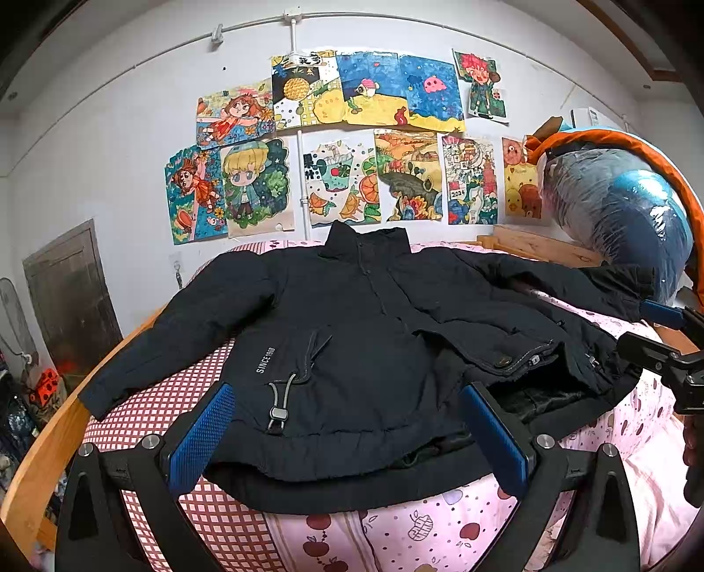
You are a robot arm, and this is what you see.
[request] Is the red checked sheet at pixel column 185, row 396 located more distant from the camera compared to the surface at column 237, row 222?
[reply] No
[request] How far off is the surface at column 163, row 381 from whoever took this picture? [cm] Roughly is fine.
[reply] 27 centimetres
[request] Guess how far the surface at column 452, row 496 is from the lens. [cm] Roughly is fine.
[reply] 16 centimetres
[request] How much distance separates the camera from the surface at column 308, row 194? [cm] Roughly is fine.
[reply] 91 centimetres
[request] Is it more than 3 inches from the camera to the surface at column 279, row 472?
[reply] Yes
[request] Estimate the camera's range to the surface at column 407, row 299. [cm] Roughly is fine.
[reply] 52 centimetres
